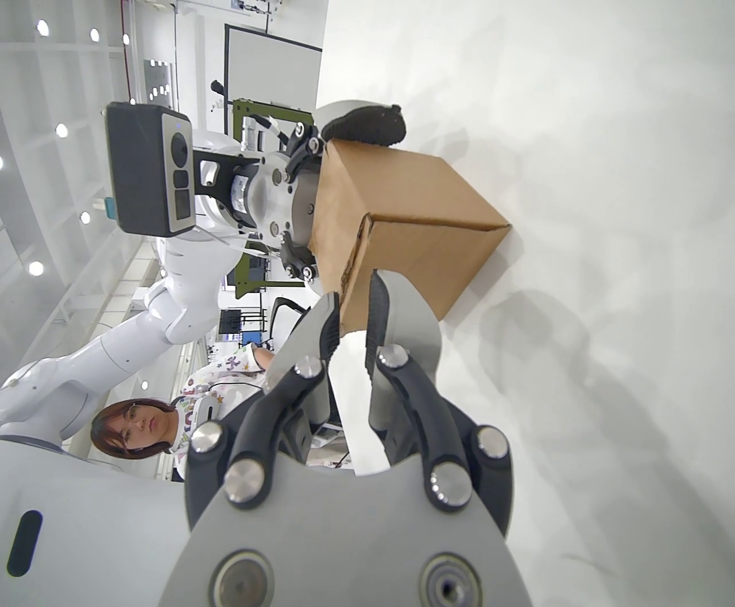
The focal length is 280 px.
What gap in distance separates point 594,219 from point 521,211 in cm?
3.5

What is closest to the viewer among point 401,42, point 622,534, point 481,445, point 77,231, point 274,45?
point 481,445

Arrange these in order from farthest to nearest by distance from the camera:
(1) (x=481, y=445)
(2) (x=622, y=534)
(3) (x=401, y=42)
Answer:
1. (3) (x=401, y=42)
2. (2) (x=622, y=534)
3. (1) (x=481, y=445)

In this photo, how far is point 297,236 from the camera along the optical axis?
20.3 cm

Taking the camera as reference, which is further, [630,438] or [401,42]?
[401,42]

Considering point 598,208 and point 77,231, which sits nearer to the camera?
point 598,208

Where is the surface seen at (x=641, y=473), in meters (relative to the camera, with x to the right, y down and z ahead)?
(0.100, 0.067, 0.086)

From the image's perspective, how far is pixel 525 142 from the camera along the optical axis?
13.1 cm

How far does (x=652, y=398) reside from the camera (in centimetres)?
8.5

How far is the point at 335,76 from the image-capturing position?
1.319 ft

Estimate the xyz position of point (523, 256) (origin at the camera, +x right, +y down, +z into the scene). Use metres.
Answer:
(0.081, -0.016, 0.134)

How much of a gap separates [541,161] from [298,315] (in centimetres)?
97.8

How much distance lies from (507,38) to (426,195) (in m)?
0.096

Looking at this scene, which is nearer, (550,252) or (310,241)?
(550,252)

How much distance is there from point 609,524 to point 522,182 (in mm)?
153

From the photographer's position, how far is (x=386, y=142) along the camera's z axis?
0.172 m

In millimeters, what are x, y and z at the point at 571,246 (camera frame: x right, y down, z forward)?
(89, -18, 112)

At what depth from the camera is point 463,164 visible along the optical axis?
171 mm

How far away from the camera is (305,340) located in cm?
10.1

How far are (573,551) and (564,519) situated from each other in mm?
13

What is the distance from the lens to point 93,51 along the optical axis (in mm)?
4079

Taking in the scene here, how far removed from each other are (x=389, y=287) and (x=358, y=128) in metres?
0.109

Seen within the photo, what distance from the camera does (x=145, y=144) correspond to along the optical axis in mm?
125
